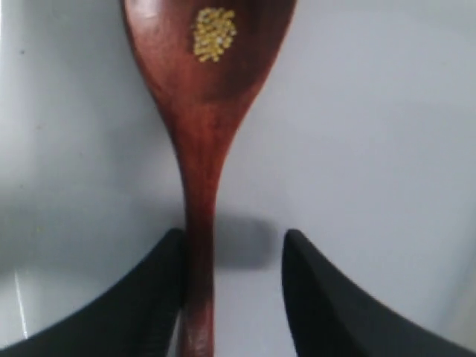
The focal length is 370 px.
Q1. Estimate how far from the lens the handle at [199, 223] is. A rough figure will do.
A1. Roughly 10 centimeters.

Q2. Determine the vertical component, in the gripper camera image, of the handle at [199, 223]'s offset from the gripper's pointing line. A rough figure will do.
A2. Move 2 centimeters up.

